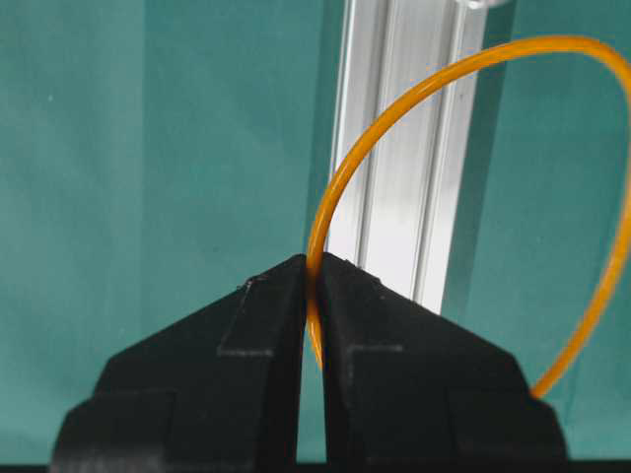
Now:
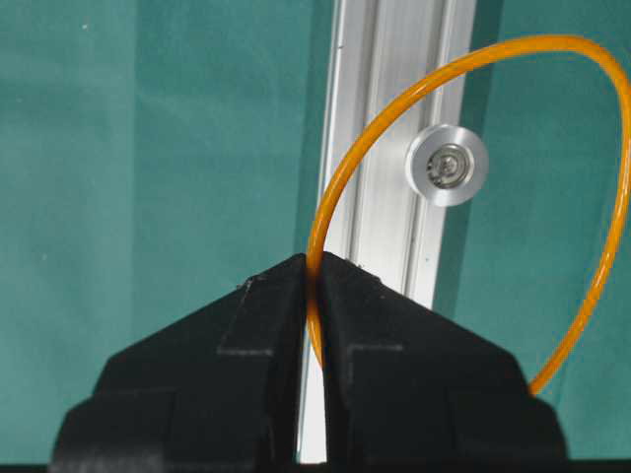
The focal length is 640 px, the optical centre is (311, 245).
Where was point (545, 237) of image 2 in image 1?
[588, 69]
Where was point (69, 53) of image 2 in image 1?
out of view
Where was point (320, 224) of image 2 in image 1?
moved
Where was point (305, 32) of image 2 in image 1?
out of view
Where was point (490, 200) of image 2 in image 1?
[528, 21]
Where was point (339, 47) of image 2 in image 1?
out of view
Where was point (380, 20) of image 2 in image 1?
out of view
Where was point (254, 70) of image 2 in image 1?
out of view
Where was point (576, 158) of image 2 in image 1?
out of view
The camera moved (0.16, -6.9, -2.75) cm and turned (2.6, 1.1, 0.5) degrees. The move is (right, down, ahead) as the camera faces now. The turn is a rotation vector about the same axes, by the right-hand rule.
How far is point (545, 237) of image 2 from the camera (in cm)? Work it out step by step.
Match in image 1: (588, 69)
Lens distortion: small
Corrected for the turn = (588, 69) rotated by (-2.6, -1.1, -0.5) degrees = (569, 99)
Parallax in y = 99 - 237 = -138 px
Pixels from centre = 99 - 245 = -146 px
Depth = (focal length * move down - pixels from centre * move ahead) / parallax = (640 * (-6.9) - (-146) * (-2.75)) / (-138) = (-4416 - 401.5) / (-138) = -4817.5 / (-138) = 34.9 cm
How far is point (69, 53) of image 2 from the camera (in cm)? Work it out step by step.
Match in image 1: out of view, so can't triangulate
Depth: about 29.2 cm
